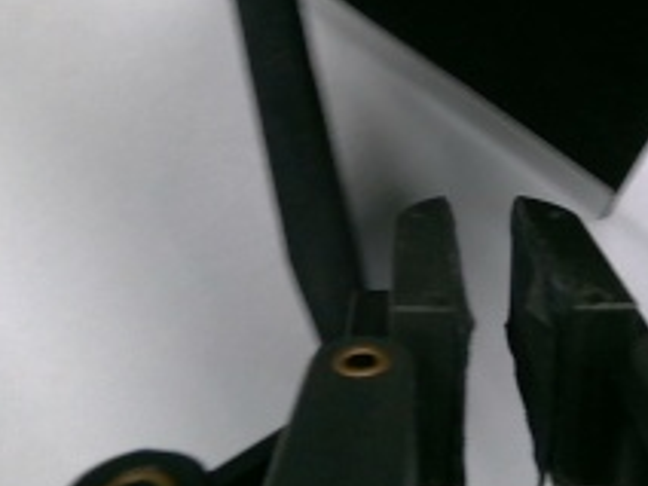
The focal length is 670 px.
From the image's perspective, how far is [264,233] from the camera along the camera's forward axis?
0.20 meters

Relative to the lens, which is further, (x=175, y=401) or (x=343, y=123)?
(x=343, y=123)

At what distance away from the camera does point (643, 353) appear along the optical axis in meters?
0.07

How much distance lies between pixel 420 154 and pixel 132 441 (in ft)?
0.37

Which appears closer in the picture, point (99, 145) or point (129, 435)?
point (129, 435)

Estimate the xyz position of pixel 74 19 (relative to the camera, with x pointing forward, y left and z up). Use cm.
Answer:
(23.4, 8.3, 7.6)

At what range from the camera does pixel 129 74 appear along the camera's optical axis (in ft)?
0.74

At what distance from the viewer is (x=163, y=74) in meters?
0.22

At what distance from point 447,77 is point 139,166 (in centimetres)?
10.0

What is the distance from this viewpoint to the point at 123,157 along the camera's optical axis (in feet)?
0.70

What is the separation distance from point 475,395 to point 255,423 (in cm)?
5.8

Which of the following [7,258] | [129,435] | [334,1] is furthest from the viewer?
[334,1]

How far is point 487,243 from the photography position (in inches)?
7.53

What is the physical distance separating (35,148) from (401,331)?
17.4cm

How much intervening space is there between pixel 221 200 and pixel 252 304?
3.4 cm

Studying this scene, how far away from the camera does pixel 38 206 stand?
0.689ft

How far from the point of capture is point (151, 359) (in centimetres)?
19.0

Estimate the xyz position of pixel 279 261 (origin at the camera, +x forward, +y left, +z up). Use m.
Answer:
(0.195, 0.012, -0.005)

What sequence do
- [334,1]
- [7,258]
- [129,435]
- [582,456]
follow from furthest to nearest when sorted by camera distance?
[334,1] → [7,258] → [129,435] → [582,456]

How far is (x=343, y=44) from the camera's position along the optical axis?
22.1 cm

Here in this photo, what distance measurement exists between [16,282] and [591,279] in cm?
17.1

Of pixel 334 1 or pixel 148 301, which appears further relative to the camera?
pixel 334 1

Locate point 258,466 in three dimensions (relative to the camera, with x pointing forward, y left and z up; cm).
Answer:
(6.7, 0.6, -2.2)
